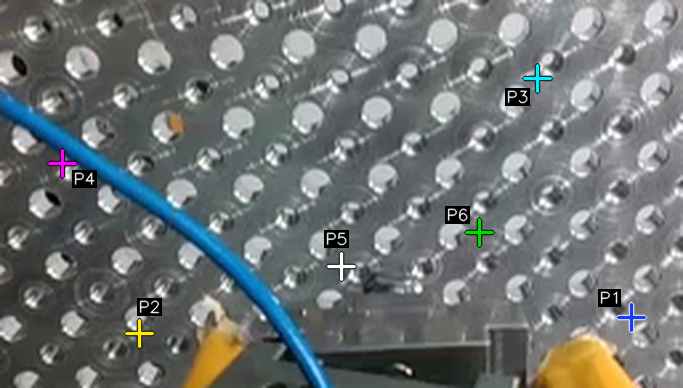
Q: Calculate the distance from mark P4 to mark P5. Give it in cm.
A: ~8.9 centimeters
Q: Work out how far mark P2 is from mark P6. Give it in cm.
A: ~11.5 centimeters
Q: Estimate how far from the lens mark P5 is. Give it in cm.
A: ~25.3 centimeters
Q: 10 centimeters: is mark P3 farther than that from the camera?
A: Yes
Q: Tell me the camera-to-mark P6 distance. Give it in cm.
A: ~24.8 centimeters
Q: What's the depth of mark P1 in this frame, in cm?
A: ~25.5 centimeters
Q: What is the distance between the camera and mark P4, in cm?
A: ~24.6 centimeters
